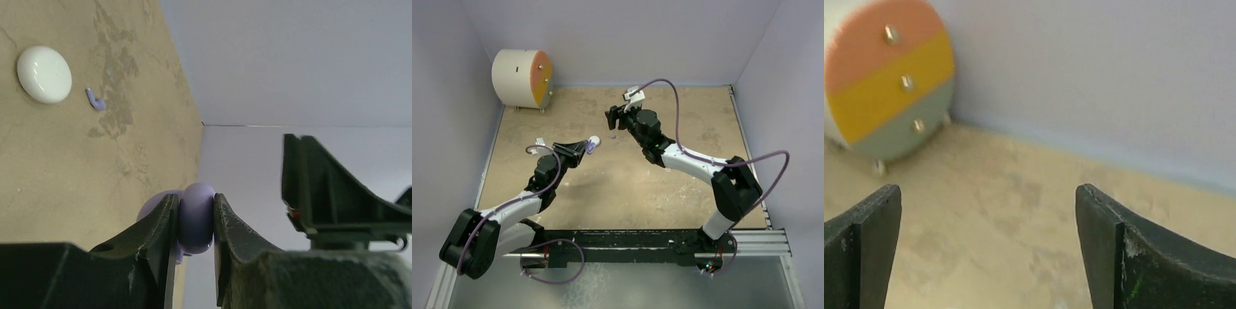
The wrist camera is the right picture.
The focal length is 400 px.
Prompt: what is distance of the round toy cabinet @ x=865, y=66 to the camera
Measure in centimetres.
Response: Approx. 50.2 centimetres

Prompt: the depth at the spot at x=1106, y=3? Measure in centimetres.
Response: Approx. 49.0 centimetres

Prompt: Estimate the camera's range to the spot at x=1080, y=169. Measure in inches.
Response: Approx. 23.9 inches

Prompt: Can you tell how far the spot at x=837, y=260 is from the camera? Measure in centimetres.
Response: Approx. 8.5 centimetres

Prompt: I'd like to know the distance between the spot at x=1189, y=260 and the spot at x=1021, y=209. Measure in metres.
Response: Approx. 0.477 metres

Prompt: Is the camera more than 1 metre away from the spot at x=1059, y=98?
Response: No

